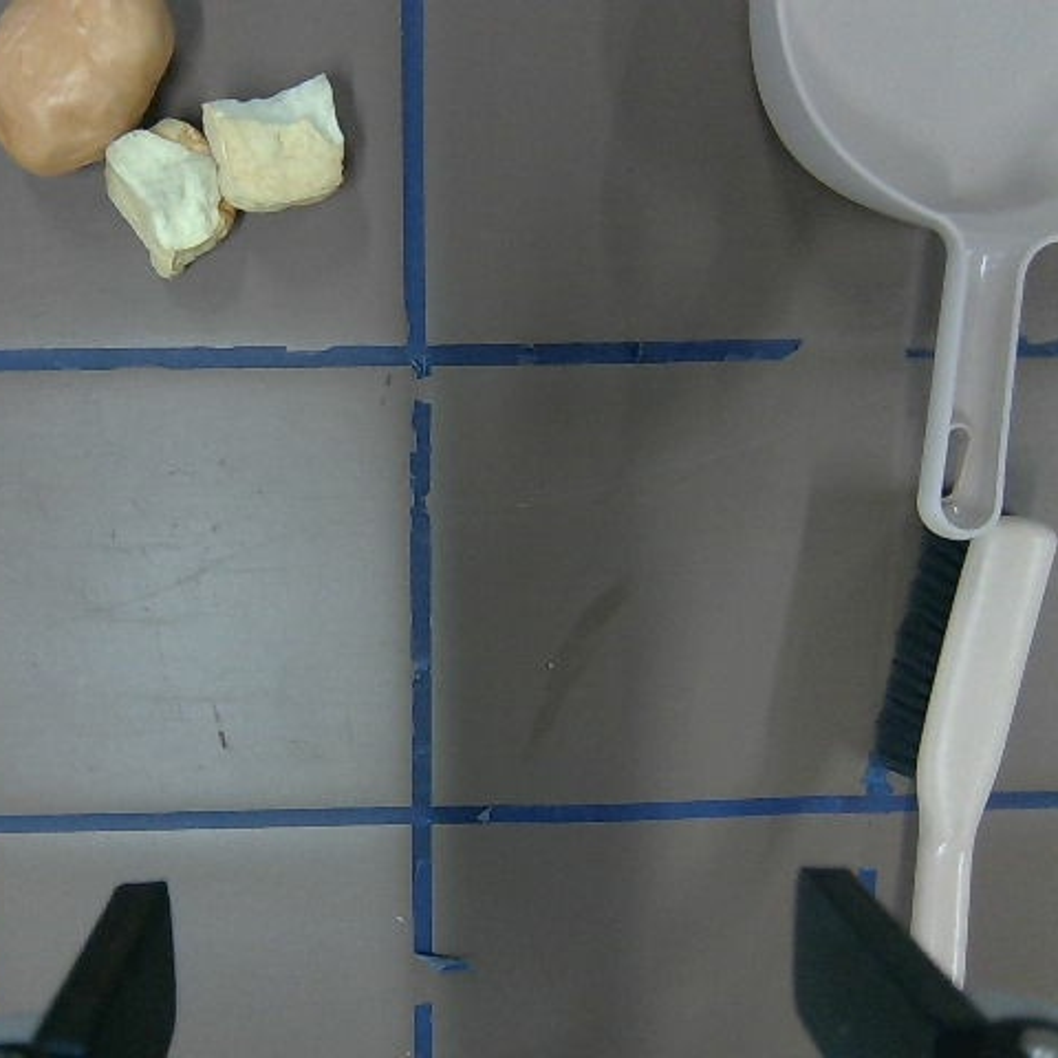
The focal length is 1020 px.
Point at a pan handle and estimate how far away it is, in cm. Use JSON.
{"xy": [977, 331], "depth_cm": 42.6}
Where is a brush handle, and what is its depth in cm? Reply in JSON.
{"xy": [992, 622], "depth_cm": 46.5}
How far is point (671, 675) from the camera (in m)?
0.524
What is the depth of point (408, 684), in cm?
52.2
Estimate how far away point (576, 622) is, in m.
0.517
